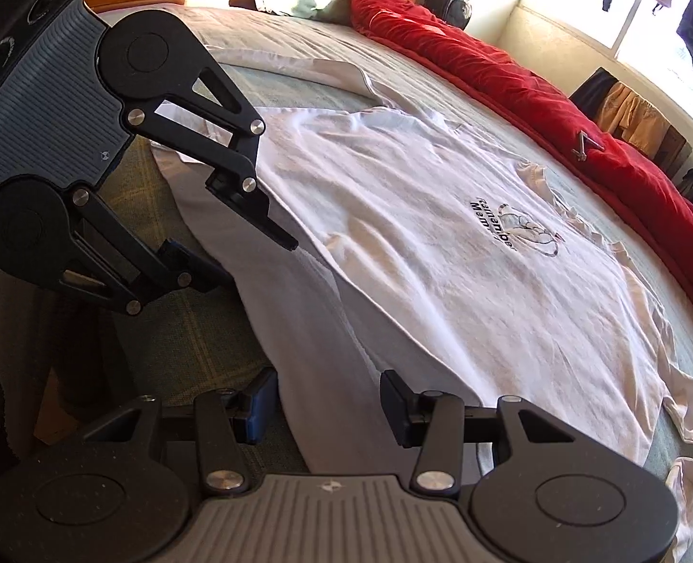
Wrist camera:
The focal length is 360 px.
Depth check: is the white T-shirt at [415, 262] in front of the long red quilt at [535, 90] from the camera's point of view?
Yes.

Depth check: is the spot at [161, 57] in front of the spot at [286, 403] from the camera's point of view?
Yes.

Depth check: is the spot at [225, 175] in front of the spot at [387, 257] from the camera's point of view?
Yes.

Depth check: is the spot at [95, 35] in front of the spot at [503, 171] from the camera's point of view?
Yes.

